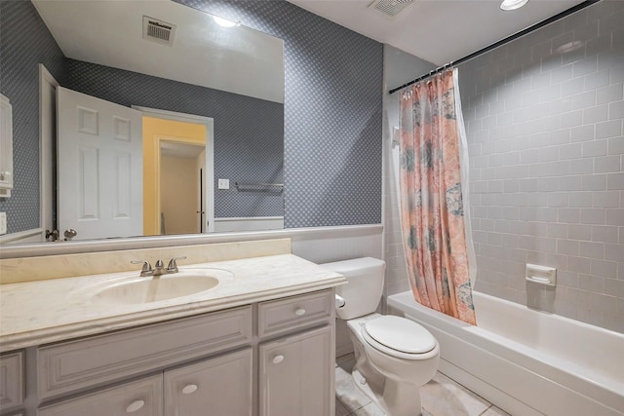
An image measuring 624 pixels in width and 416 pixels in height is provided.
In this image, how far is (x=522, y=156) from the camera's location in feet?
6.61

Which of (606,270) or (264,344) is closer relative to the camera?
(264,344)

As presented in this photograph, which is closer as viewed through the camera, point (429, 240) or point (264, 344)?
point (264, 344)

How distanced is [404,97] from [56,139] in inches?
81.0

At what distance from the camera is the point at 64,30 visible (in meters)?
1.15

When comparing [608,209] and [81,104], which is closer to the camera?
[81,104]

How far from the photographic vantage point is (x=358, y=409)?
1.52m

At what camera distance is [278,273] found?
4.00ft

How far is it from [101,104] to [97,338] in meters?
1.02

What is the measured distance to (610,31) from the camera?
1.58 metres

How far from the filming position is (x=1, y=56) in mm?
1027

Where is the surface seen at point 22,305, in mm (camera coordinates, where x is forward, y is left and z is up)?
(839, 918, -310)

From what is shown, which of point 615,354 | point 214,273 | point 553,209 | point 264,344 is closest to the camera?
point 264,344

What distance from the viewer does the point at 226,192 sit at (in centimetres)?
152

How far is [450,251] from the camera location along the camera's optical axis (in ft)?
5.65

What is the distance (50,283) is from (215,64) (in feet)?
4.25

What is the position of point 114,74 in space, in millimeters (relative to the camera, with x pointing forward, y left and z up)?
(1239, 927, 627)

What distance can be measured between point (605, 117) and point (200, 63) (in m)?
2.43

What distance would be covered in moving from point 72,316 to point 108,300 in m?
0.30

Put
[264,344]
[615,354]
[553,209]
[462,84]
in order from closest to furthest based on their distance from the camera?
[264,344] → [615,354] → [553,209] → [462,84]

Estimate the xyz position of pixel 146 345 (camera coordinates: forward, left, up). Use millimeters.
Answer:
(813, 509, -423)

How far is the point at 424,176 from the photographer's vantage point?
183 centimetres

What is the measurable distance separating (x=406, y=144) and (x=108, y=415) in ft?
6.81
